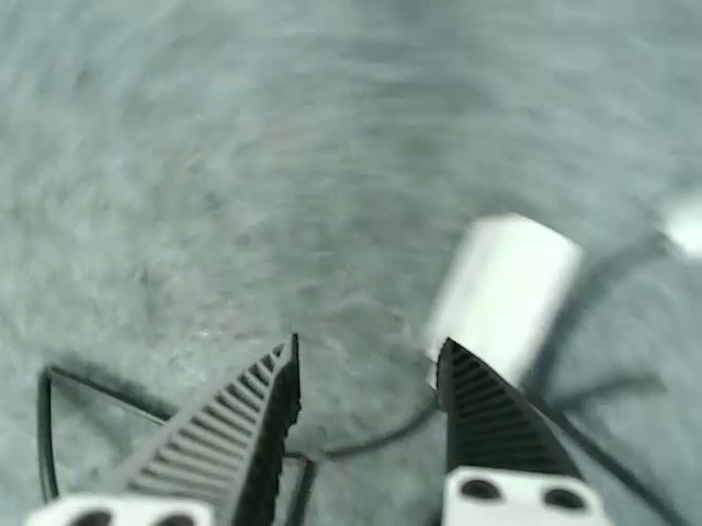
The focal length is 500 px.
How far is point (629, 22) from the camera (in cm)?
13.9
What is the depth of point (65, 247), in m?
0.138
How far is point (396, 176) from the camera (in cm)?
14.8
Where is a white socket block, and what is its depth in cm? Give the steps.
Position in the image: (510, 278)
Edges: (447, 276), (552, 320)
Span in pixels = √((552 − 447)² + (320 − 276)²) = 114 px
True span ≈ 3.6 cm
Distance from the camera = focal length × true span / span in pixels = 500 × 3.6 / 114 = 15.8 cm
